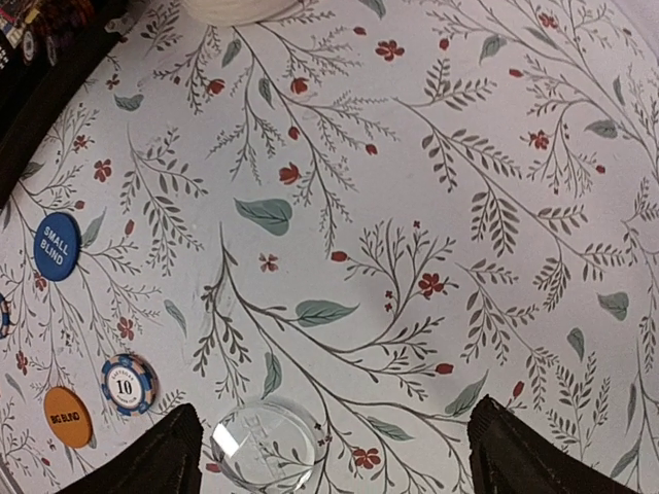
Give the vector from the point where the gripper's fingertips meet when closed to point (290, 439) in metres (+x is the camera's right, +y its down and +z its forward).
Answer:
(-0.024, 0.057, 0.083)

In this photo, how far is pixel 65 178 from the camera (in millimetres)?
198

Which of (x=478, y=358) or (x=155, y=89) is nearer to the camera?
(x=478, y=358)

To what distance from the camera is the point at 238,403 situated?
0.599ft

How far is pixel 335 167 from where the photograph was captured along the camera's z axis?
0.188 m

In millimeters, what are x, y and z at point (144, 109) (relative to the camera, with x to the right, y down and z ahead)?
(-123, -89, 198)

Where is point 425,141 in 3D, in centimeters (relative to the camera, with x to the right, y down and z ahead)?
(5.3, -5.8, 18.7)

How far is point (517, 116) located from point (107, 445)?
0.347m

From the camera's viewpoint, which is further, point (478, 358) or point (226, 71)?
point (226, 71)

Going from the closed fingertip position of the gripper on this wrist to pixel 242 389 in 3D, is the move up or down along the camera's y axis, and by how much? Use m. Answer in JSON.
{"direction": "down", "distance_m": 0.029}

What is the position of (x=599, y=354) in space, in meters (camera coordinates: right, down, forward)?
(0.172, 0.070, 0.171)

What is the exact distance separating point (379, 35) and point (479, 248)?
0.144 m

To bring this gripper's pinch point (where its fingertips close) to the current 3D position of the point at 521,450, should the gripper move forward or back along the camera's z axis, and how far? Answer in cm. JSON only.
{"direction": "back", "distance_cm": 3.0}

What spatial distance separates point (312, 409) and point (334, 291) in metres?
0.067

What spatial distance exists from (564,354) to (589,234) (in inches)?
2.97

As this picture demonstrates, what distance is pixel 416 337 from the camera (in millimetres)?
179

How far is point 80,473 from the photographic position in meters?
0.182

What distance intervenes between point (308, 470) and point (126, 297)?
151 millimetres

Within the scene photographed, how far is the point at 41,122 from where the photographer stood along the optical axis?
19.1cm

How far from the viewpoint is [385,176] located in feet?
0.611

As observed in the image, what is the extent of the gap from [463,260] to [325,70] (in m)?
0.136

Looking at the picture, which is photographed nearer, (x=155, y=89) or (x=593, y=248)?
(x=593, y=248)

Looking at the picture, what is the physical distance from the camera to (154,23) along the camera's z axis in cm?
20.4

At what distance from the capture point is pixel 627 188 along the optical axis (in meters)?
0.177

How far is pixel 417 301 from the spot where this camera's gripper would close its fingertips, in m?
0.101
